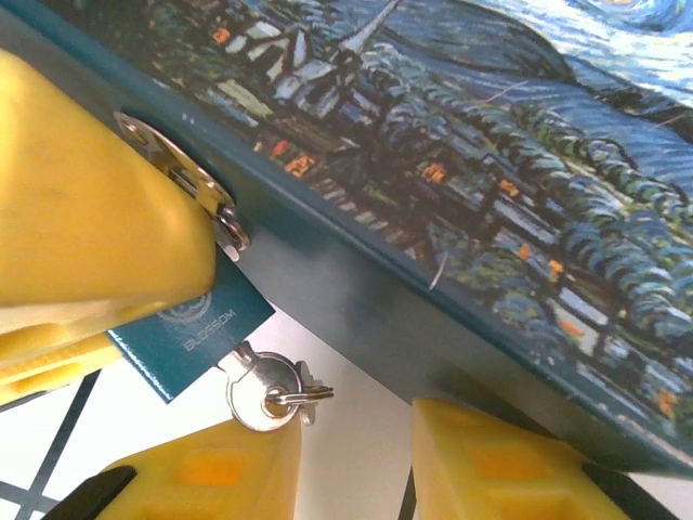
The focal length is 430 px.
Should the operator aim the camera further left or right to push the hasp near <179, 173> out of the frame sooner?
right
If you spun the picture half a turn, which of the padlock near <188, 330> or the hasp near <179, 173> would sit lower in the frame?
the hasp
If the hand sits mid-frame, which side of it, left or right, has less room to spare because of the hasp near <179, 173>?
left
